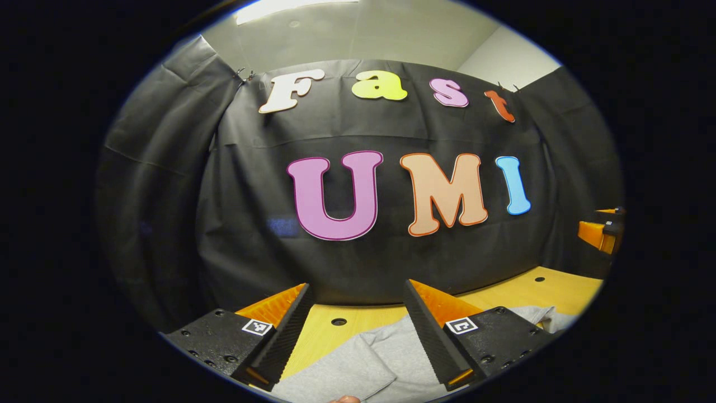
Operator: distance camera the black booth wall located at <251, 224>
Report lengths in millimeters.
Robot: 567 mm.
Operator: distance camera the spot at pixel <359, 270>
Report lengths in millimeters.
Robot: 572 mm.
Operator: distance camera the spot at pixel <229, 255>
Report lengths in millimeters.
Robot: 511 mm.
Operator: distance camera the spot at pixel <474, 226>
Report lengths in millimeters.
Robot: 536 mm.
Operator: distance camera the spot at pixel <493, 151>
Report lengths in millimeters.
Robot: 558 mm.
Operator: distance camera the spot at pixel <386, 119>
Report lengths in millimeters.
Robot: 619 mm.
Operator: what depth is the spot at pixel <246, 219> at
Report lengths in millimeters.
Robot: 562 mm.
